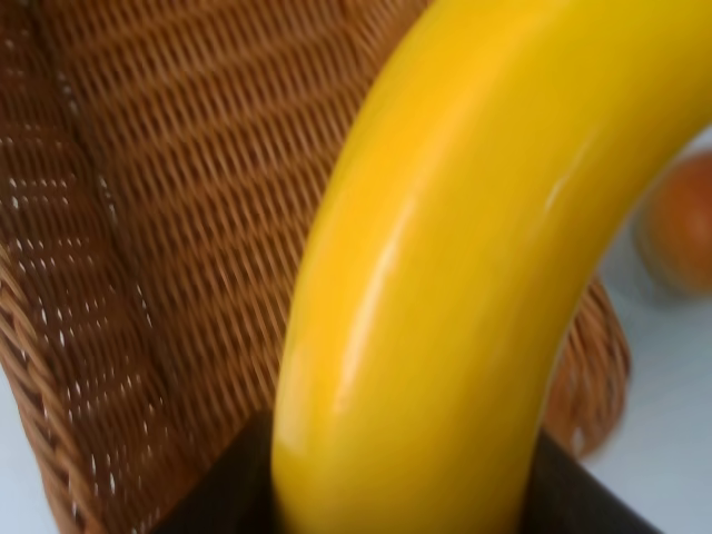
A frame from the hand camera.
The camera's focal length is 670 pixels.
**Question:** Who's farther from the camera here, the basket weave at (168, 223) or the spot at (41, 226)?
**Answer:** The basket weave at (168, 223).

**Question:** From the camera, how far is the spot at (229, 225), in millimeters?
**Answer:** Around 306 mm.

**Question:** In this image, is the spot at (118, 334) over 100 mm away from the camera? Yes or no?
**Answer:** Yes.

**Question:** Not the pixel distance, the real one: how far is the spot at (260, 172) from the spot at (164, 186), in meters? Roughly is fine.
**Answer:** Around 0.04 m.

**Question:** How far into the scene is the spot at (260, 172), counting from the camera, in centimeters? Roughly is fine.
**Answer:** Around 31 cm.

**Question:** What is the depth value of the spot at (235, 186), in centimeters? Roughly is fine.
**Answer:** Around 31 cm.

